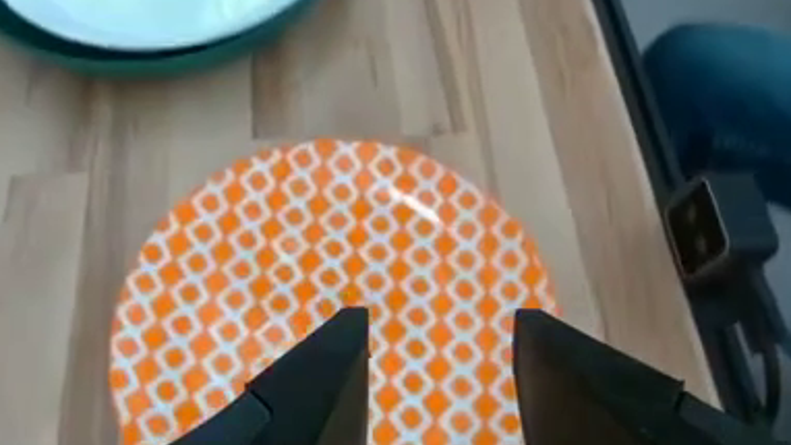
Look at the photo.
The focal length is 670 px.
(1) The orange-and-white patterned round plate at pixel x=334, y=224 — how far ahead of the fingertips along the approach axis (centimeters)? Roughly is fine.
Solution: About 24 cm
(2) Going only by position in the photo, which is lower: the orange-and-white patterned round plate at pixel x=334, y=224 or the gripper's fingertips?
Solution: The gripper's fingertips
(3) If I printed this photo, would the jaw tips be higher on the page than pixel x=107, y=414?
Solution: Yes
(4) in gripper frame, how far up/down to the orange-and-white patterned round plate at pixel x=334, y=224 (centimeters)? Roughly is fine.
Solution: Down: 7 cm
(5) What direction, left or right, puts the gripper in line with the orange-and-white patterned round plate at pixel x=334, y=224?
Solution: Left
